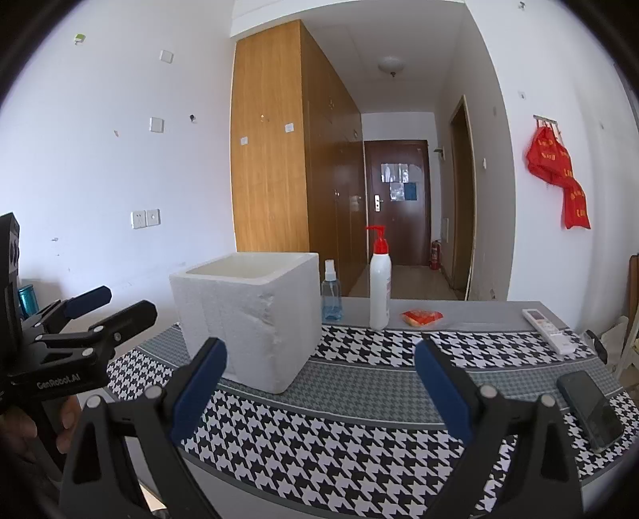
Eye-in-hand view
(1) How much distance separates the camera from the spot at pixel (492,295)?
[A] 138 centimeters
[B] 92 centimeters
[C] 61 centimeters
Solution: [A]
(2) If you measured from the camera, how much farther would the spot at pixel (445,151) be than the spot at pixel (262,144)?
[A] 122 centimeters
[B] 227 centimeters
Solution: [A]
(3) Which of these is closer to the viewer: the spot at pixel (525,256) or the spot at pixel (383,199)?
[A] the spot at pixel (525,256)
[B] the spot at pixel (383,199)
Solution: [A]
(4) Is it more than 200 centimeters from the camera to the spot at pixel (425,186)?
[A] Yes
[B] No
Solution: [A]
